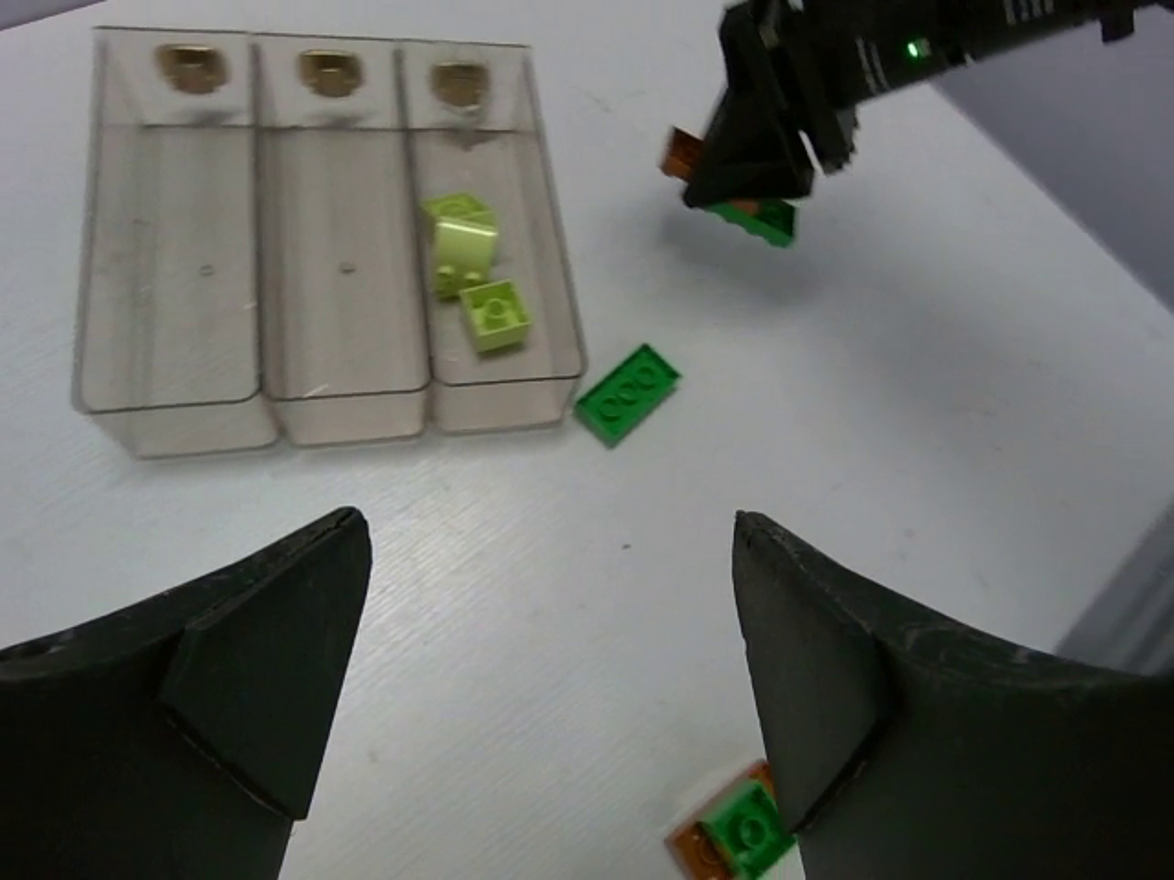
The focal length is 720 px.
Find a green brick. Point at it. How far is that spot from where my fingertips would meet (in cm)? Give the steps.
Where the fingertips would meet: pixel (547, 527), depth ~ 14.9 cm
Green brick: pixel (637, 385), depth ~ 43.1 cm
Ahead = object depth - fingertip depth = 43.1 - 14.9 = 28.2 cm
Right of the fingertips ~ 4.4 cm
Down from the fingertips ~ -5.3 cm
Total distance = sqrt(ahead**2 + right**2 + down**2) = sqrt(28.2**2 + 4.4**2 + (-5.3)**2) = 29.0 cm
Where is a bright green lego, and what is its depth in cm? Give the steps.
Pixel: (496, 312)
Edge pixels: (489, 284), (505, 347)
Size in the image = sqrt((505 - 489)**2 + (347 - 284)**2) = 65 px
True size ~ 3.8 cm
Depth = focal length * true size / size in the image = 720 * 3.8 / 65 = 42.1 cm
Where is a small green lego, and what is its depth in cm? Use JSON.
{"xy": [743, 825], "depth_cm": 33.5}
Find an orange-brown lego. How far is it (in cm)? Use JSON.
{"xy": [690, 847], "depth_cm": 33.8}
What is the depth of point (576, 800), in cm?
34.8
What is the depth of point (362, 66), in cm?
43.4
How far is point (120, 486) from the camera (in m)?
0.36
